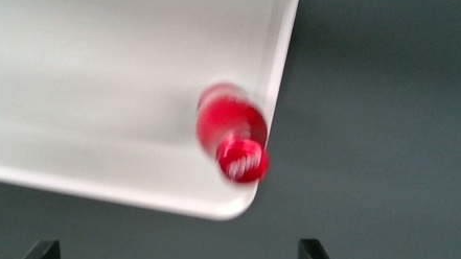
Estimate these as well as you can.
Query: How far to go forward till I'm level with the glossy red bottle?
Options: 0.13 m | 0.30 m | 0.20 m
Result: 0.13 m
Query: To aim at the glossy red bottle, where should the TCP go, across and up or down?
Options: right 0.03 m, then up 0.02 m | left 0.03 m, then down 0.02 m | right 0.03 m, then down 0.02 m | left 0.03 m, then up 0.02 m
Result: right 0.03 m, then up 0.02 m
